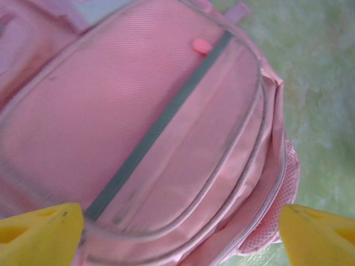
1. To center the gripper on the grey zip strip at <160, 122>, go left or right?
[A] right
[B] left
[B]
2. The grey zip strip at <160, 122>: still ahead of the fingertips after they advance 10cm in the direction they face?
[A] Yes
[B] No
[B]
